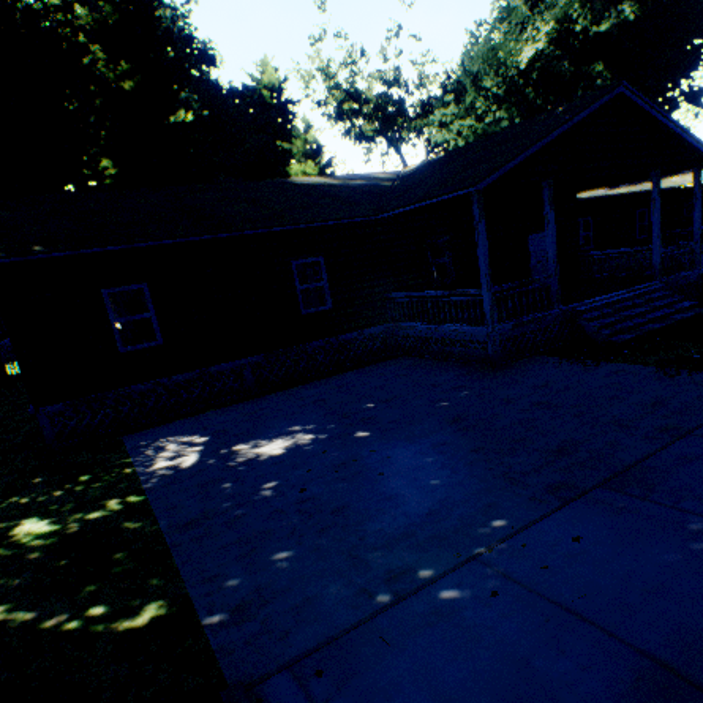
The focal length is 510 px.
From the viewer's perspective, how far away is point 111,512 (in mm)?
8337

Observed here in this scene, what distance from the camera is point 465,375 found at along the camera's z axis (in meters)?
12.8

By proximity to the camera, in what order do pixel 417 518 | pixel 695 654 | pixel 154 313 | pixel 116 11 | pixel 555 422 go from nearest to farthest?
pixel 695 654 → pixel 417 518 → pixel 555 422 → pixel 154 313 → pixel 116 11

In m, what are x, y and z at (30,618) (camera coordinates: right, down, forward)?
(-3.54, 2.99, 5.80)

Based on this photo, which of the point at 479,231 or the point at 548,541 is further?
the point at 479,231

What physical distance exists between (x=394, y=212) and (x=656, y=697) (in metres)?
12.8

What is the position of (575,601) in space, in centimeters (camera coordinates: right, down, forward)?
(199, 221, 418)

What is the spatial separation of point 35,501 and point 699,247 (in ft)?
66.5

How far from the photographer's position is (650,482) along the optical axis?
5.90 meters

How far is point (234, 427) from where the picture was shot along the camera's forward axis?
11.9 m

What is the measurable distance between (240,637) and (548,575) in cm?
300

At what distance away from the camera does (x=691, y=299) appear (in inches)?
670

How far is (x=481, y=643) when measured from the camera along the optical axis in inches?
155

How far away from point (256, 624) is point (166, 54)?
35.9 m

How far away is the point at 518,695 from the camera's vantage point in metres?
3.38

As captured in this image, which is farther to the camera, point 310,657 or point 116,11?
point 116,11

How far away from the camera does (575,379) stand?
1064cm

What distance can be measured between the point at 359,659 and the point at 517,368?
31.3 ft

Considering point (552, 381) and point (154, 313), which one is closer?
point (552, 381)

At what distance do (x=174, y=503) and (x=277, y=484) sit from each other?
64.8 inches

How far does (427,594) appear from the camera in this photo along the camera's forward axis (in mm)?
4752

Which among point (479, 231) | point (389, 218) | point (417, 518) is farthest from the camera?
point (389, 218)

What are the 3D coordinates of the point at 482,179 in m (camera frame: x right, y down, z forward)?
(2.98, -3.83, 11.33)
